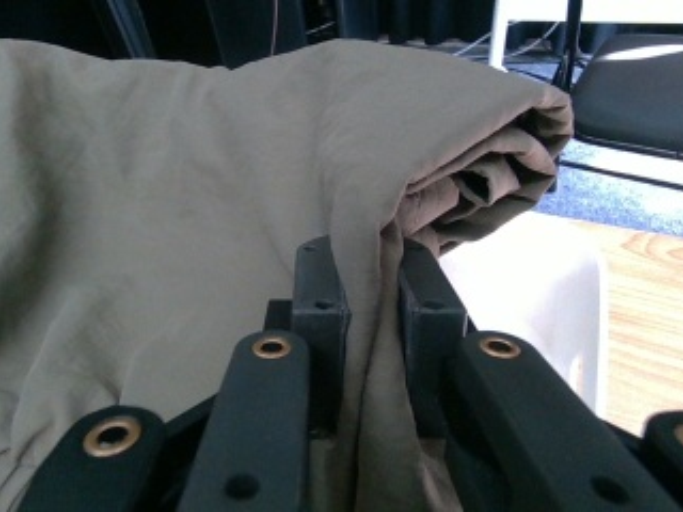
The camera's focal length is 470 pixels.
- camera depth of the bin @ (545, 289) (m): 0.289
- estimated depth of the garment @ (139, 182) (m): 0.154
- measured depth of the point at (220, 216) (m): 0.143
- closer: the point at (560, 254) or the point at (105, 438): point at (105, 438)
